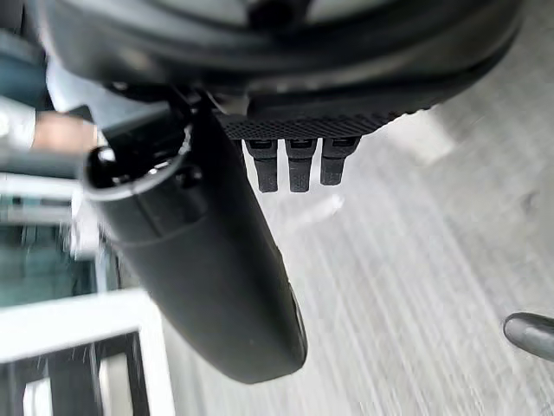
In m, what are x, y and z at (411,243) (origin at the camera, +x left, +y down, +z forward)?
(-0.298, 0.071, 0.593)

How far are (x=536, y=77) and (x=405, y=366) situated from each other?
0.633 m

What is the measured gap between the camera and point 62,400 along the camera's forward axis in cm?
105.0

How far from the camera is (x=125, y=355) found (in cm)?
127.5

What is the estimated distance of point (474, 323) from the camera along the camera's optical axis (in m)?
0.509

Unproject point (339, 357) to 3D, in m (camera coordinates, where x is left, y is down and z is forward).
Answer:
(-0.159, 0.392, 0.703)

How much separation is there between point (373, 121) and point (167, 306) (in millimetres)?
70

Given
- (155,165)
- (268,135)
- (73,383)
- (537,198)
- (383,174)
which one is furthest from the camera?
(73,383)

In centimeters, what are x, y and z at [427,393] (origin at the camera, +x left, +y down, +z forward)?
(-31.6, 39.2, 55.9)

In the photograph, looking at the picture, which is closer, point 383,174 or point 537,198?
point 537,198

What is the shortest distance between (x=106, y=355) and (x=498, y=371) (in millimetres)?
1486

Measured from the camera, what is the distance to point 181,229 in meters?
0.049

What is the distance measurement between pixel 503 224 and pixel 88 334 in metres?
1.602

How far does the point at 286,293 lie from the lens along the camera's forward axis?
0.069 meters

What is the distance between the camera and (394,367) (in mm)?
608

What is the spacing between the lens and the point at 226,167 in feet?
0.173

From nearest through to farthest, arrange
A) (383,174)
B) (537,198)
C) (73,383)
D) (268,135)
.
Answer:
1. (268,135)
2. (537,198)
3. (383,174)
4. (73,383)

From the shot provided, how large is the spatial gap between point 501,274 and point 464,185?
0.590 ft

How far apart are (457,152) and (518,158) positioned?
0.099m

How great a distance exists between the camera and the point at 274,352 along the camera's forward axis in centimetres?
6.8

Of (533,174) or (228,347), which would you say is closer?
(228,347)

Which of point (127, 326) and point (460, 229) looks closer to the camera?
point (460, 229)

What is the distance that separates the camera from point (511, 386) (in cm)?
46.5
